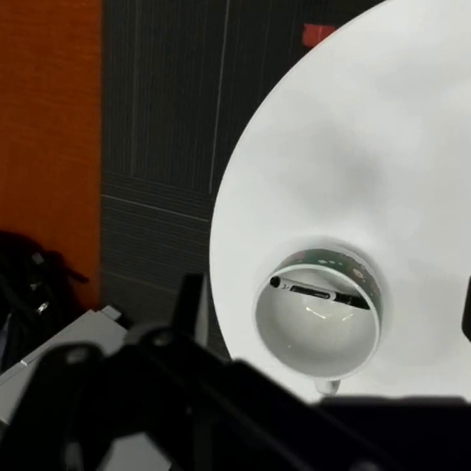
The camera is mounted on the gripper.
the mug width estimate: 11.4 centimetres
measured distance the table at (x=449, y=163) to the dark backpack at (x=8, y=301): 142.2 centimetres
